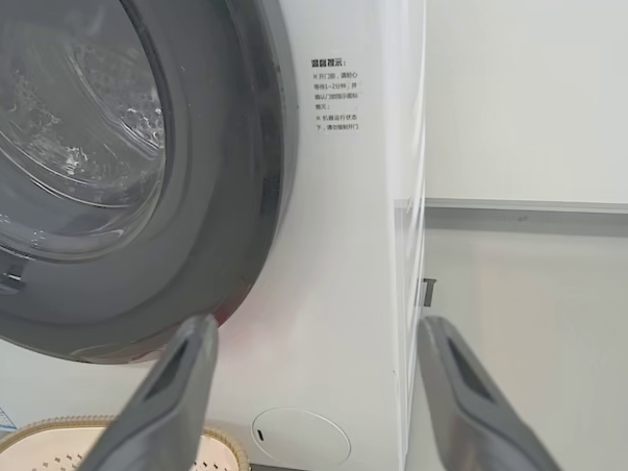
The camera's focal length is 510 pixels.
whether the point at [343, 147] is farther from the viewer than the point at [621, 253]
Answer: No
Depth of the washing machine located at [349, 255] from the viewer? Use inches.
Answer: 15 inches
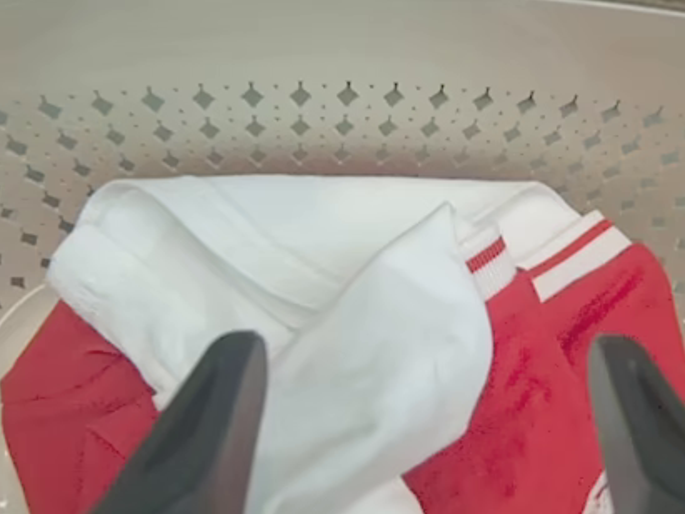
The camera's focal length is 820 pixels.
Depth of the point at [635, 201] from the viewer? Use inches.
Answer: 8 inches
